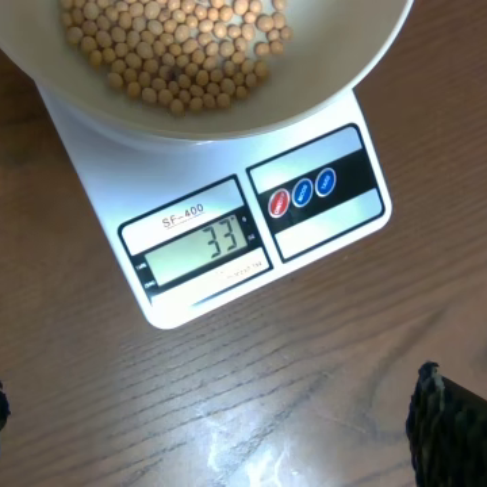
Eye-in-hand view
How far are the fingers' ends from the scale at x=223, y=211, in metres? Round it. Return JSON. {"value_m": 0.15}
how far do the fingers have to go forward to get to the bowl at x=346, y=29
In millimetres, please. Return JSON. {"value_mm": 132}
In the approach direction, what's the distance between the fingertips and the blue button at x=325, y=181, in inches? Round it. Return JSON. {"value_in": 6}
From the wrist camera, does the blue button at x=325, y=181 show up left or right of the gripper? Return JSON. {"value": "right"}
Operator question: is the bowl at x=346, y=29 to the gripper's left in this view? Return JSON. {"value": false}
